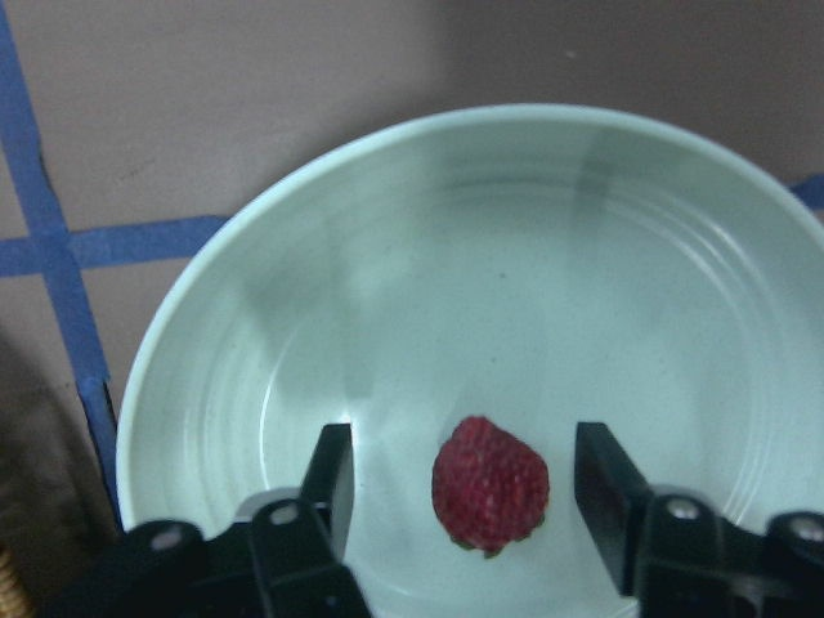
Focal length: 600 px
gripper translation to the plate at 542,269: Right: 2 centimetres, then up: 5 centimetres, then forward: 1 centimetre.
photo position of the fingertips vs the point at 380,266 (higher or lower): Lower.
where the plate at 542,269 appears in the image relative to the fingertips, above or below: Above.
